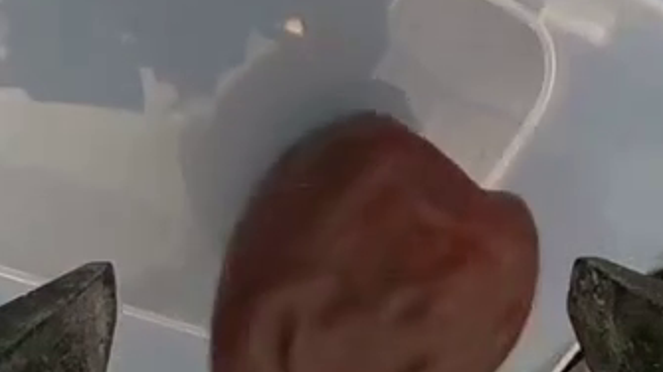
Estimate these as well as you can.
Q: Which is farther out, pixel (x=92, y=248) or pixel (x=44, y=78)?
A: pixel (x=92, y=248)
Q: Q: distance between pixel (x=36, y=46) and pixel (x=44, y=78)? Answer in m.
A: 0.008 m
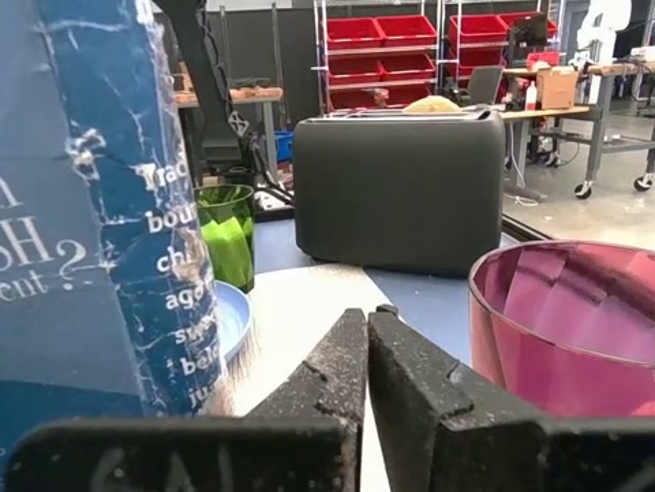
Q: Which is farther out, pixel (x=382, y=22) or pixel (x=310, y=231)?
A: pixel (x=382, y=22)
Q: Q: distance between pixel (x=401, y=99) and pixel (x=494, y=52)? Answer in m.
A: 0.859 m
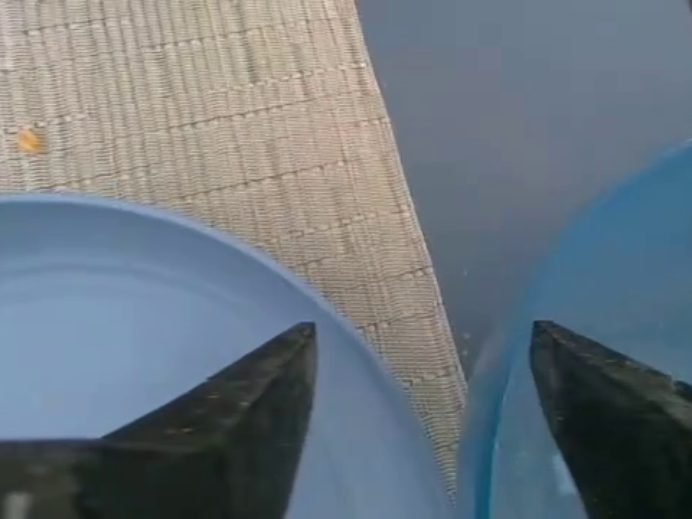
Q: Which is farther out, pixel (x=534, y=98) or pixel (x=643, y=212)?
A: pixel (x=534, y=98)
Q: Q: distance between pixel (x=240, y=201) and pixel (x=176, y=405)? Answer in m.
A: 0.095 m
